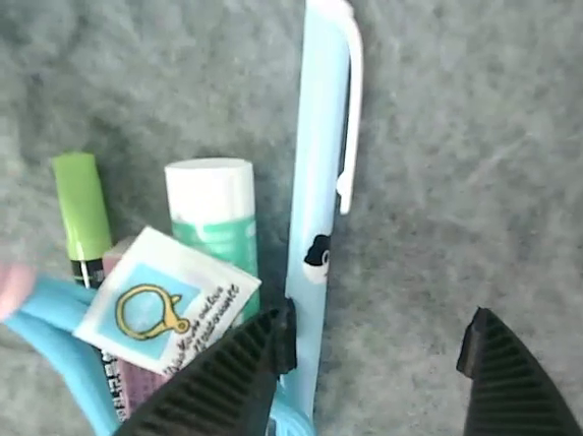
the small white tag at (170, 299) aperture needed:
2.8cm
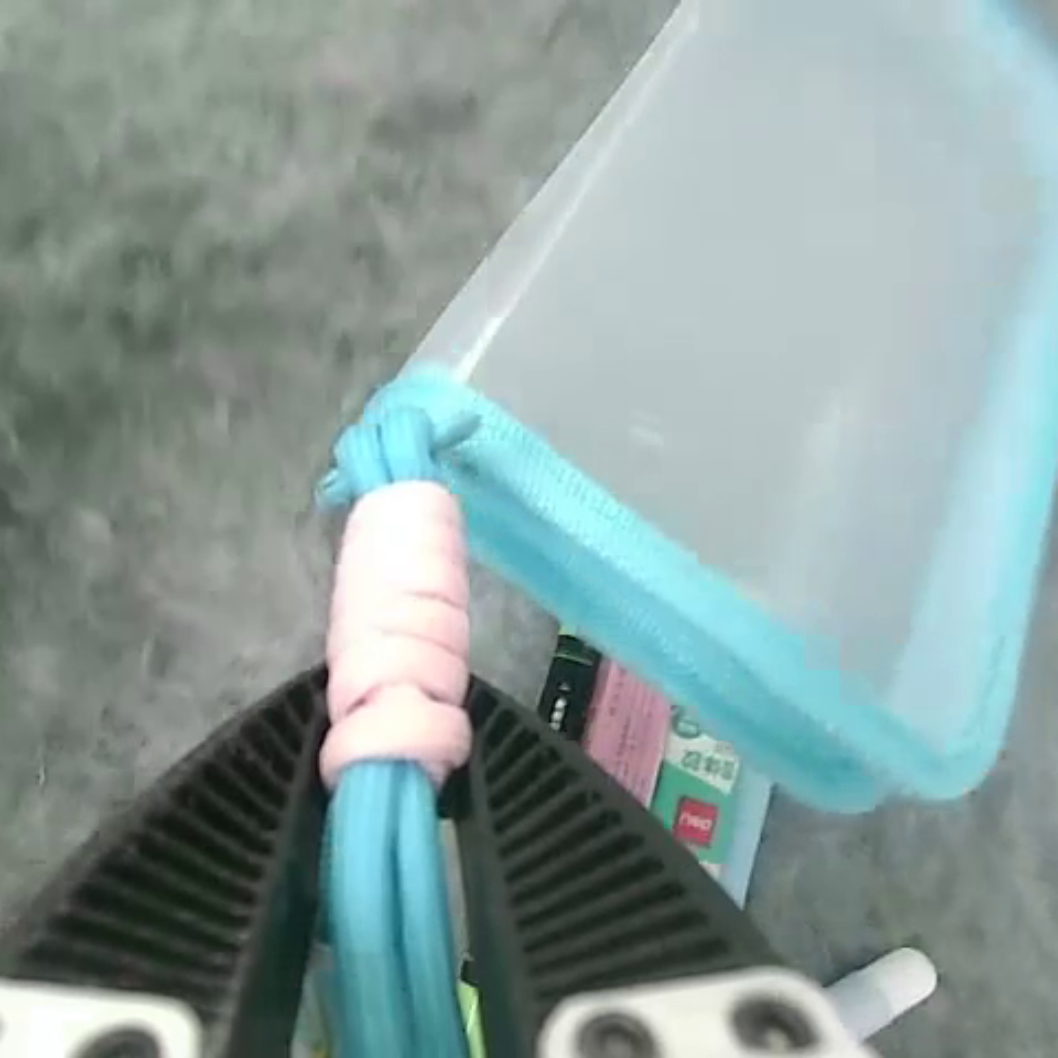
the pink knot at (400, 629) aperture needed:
1.7cm
